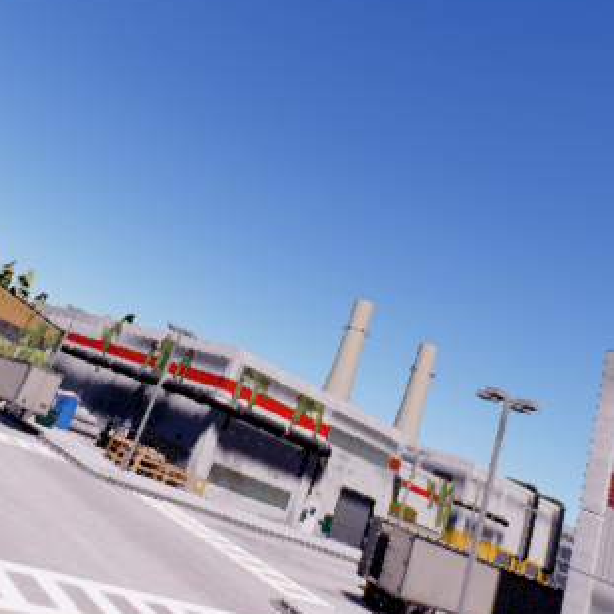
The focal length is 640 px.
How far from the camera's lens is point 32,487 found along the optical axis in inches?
1046

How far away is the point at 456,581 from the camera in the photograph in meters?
35.1

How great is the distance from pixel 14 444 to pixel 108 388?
2688cm

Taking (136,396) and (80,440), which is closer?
(80,440)

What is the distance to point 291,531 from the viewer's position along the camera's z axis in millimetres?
51803

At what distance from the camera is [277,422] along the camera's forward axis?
175ft

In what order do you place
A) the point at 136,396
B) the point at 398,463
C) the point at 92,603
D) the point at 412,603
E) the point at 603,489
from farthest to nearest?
the point at 398,463 → the point at 136,396 → the point at 412,603 → the point at 603,489 → the point at 92,603

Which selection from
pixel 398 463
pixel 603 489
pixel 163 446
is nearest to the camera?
pixel 603 489

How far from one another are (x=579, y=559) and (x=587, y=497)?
2585 mm

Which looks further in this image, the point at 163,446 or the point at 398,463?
the point at 398,463

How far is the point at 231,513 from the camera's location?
151 feet

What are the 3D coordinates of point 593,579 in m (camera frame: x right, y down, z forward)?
(11.85, 11.14, 31.33)

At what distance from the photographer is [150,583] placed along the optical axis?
20617mm

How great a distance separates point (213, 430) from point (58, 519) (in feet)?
88.4

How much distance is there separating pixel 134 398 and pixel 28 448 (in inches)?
869

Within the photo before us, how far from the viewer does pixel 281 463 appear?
55.4 metres

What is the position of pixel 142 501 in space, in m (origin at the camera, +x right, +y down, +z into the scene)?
(-9.15, 10.16, 35.83)

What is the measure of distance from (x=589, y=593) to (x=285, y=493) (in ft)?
94.4

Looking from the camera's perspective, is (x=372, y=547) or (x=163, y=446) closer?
(x=372, y=547)

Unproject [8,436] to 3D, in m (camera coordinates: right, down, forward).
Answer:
(-17.97, 7.50, 38.07)

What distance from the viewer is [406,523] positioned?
7811cm

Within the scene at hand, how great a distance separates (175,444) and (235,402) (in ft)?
21.0

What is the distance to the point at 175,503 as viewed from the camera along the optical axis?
133ft
